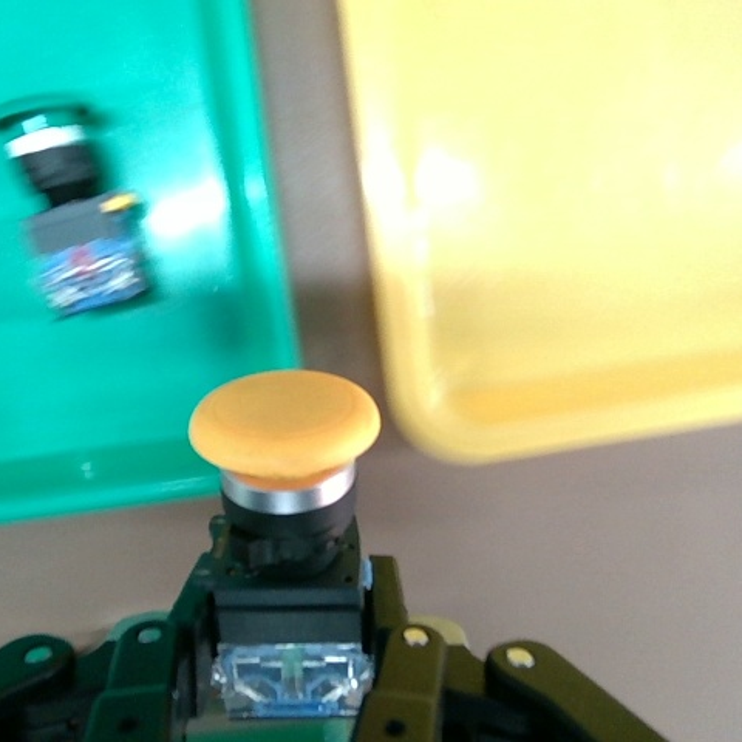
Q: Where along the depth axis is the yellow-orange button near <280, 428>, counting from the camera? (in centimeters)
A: Looks like 12.5 cm.
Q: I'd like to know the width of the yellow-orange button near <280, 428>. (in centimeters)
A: 4.0 cm wide.
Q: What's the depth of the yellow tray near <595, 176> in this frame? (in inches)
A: Around 10.2 in.
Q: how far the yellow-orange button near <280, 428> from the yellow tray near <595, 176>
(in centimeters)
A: I get 20.8 cm.
